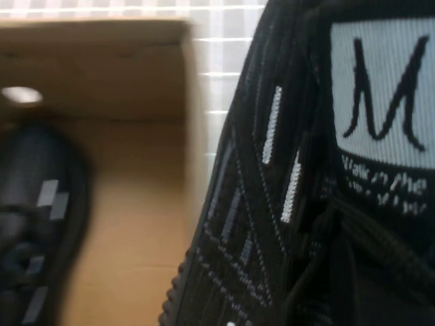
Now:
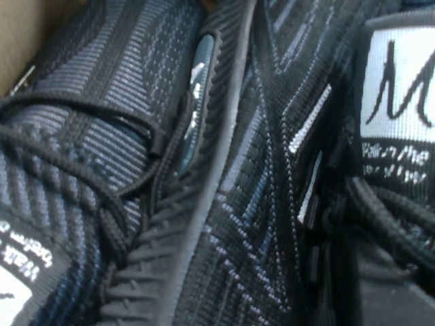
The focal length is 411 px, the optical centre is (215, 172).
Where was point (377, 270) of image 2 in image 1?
on the gripper
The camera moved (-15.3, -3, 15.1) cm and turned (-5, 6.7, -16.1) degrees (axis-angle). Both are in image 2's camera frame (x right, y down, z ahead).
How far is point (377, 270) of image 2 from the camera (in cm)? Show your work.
Match in image 1: it moves with the camera, so can't triangulate
Estimated depth ≈ 8.1 cm
